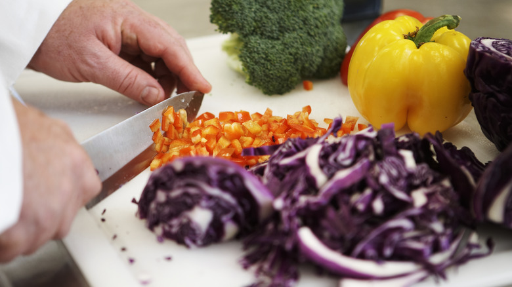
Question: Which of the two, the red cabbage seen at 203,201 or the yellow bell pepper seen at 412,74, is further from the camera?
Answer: The yellow bell pepper is the more distant one.

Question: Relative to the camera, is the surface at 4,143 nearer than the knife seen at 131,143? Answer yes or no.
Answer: Yes

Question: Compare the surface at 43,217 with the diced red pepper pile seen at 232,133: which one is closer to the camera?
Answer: The surface at 43,217, I think.

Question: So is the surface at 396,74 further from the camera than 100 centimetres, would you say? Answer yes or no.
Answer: No

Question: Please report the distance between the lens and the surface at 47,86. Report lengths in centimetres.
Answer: The camera is 62.9 centimetres from the surface at 47,86.

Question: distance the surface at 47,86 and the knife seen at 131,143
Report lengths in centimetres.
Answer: Close to 18.5 centimetres.

